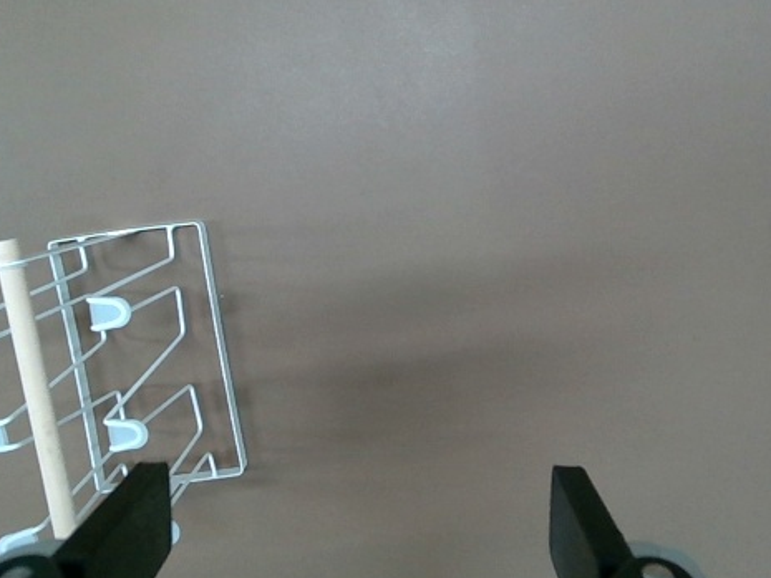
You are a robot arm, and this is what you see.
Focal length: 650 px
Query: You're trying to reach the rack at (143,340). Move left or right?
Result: left
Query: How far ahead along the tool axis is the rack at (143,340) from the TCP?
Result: about 38.5 cm
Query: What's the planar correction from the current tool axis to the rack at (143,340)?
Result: left by 21.7 cm, down by 6.5 cm
